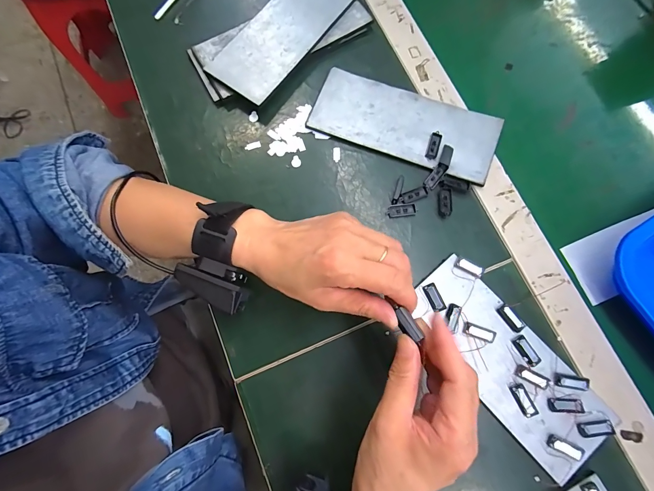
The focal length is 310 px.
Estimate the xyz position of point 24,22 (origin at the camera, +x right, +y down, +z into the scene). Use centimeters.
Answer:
(-121.8, -89.6, 126.3)

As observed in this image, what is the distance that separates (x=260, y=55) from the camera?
0.357 m

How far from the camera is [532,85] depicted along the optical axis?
14.48 inches

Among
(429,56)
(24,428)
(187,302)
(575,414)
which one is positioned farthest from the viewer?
(187,302)

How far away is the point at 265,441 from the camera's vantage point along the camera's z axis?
0.289 metres

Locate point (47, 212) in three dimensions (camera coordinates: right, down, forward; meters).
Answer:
(-0.216, -0.026, 0.243)

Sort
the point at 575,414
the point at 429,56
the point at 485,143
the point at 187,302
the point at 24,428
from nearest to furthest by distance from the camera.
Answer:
the point at 24,428 → the point at 575,414 → the point at 485,143 → the point at 429,56 → the point at 187,302

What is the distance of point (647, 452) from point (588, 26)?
461 millimetres

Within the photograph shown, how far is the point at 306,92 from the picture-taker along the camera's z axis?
36.7 centimetres

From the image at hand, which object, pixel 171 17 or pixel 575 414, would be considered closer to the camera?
pixel 575 414

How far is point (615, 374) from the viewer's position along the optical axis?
0.956 ft

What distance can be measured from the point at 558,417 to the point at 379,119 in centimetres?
33.6

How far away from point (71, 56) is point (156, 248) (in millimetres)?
1028

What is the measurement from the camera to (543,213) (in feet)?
1.092

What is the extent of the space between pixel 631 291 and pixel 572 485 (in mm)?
189

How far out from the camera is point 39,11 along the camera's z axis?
80.2 centimetres

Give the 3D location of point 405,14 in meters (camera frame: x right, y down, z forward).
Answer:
(0.097, -0.286, 0.389)

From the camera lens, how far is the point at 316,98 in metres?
0.359

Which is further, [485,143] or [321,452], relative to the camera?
[485,143]

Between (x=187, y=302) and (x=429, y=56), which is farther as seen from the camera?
(x=187, y=302)

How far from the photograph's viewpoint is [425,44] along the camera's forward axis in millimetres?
380

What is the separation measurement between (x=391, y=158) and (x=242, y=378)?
0.272 m

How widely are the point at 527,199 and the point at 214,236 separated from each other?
317mm
